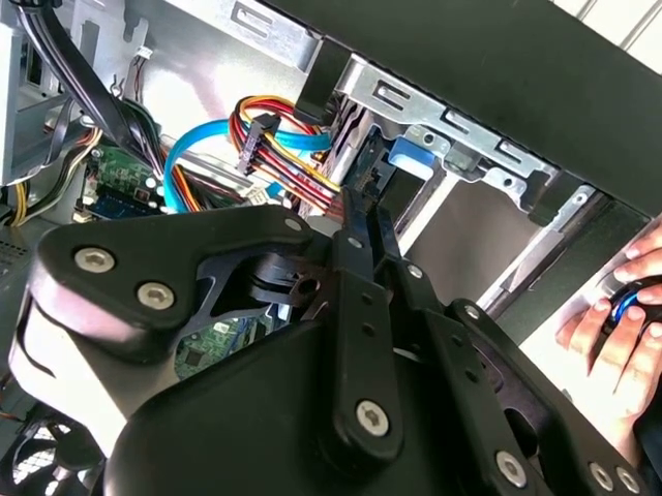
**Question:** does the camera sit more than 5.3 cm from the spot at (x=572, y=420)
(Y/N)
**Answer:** Y

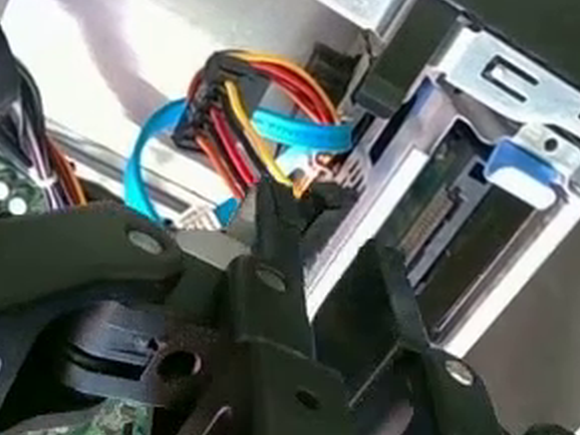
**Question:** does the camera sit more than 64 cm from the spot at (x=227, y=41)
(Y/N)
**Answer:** N

